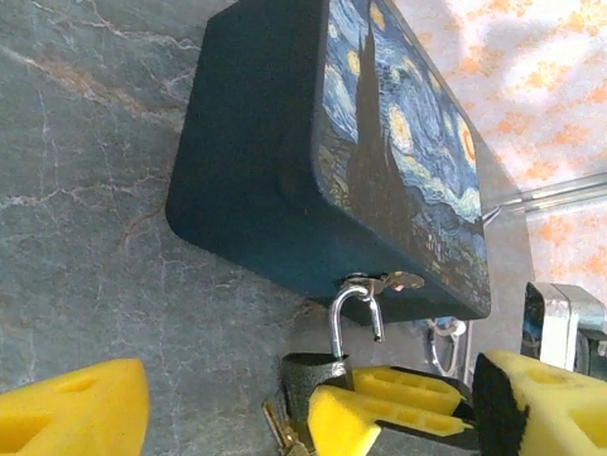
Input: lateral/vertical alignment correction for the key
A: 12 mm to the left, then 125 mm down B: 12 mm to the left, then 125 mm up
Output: A
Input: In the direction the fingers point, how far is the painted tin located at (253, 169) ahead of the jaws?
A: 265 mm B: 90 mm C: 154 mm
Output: B
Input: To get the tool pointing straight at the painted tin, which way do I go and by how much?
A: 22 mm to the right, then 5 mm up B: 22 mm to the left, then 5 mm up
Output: B
